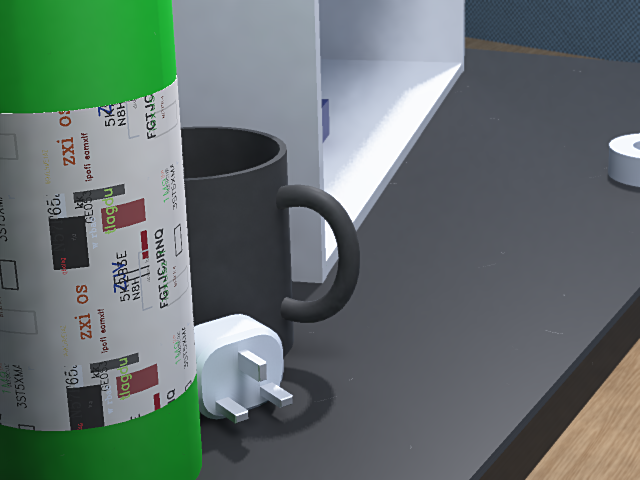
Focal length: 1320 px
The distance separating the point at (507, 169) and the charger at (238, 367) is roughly 37.7 cm.
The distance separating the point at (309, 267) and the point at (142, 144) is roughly 25.9 cm.
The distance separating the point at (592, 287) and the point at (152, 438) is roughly 28.8 cm.
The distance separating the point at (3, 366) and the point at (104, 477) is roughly 5.4 cm.
